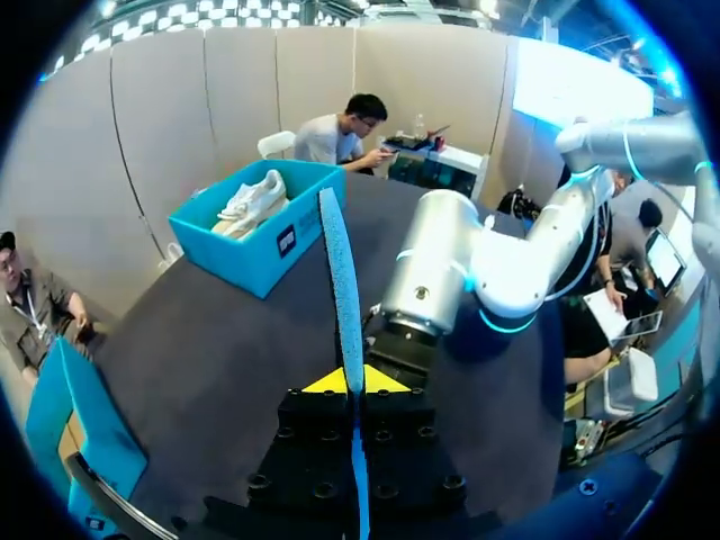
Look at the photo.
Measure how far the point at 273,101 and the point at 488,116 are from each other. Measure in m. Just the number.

1.95

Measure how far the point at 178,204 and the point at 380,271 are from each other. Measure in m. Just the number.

1.66

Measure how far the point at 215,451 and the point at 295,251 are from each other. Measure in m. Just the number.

0.42

